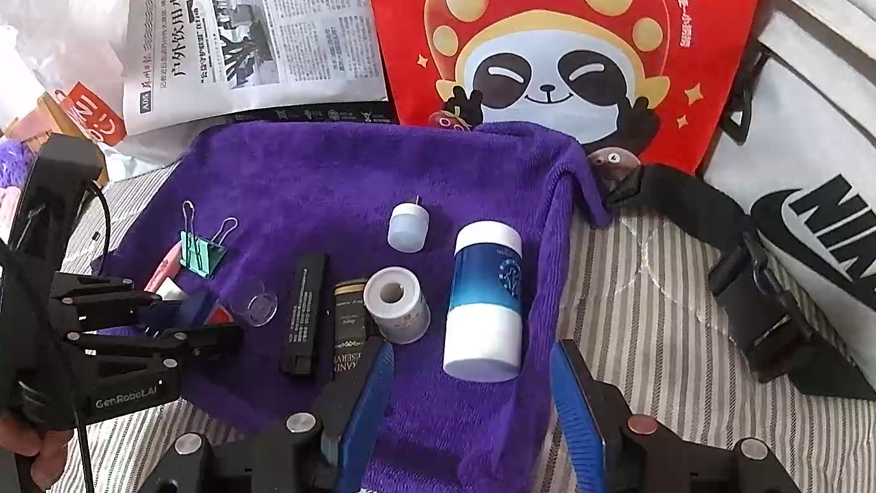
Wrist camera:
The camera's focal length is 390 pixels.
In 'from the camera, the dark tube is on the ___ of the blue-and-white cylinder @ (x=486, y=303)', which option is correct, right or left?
Left
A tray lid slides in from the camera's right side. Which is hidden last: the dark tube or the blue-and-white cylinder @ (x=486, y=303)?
The dark tube
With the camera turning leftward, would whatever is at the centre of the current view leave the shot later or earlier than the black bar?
Earlier
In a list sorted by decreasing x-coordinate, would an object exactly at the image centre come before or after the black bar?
Before
